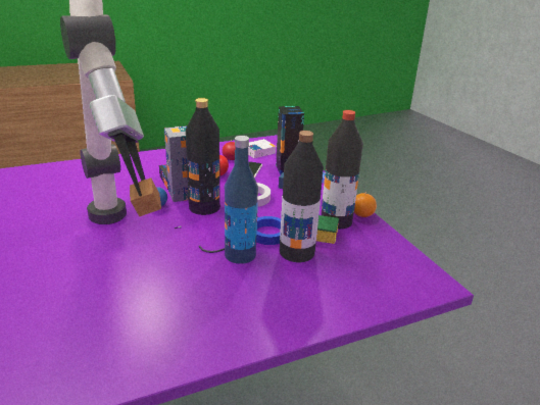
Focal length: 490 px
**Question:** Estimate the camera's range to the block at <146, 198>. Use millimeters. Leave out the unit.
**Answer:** 874

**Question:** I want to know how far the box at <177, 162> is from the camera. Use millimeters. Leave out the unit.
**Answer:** 1337

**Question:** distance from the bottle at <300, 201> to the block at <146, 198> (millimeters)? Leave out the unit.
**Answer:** 355

